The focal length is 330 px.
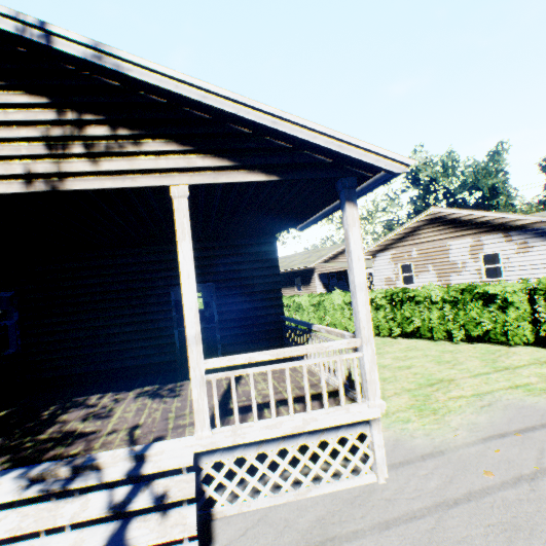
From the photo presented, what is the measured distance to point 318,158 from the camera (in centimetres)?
494

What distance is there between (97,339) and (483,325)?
13199 millimetres

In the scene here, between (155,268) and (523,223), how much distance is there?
61.4ft

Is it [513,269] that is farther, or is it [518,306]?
[513,269]

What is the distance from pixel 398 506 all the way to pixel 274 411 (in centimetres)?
194

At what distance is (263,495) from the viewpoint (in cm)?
454

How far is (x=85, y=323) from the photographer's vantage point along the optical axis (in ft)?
28.0

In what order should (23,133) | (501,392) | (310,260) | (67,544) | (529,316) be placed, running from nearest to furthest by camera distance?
1. (67,544)
2. (23,133)
3. (501,392)
4. (529,316)
5. (310,260)

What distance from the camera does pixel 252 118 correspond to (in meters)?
4.20

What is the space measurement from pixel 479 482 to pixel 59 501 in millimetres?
5420

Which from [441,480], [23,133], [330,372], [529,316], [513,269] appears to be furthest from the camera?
[513,269]

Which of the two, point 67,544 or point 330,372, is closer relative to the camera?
point 67,544

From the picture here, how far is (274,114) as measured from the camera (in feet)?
13.8

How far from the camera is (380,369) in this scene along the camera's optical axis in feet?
34.8

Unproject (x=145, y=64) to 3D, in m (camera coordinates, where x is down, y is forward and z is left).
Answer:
(-2.50, 3.84, 1.53)

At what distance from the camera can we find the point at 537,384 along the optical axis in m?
8.24

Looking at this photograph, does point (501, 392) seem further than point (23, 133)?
Yes

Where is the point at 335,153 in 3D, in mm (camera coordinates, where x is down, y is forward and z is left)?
(-1622, 4521, -834)

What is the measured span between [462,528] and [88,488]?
4511mm

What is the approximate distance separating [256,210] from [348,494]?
15.9ft

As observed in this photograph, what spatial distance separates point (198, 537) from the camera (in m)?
4.03

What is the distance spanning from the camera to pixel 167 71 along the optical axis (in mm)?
3897

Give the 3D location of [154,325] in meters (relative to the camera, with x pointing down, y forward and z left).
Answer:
(1.45, 8.95, 3.31)
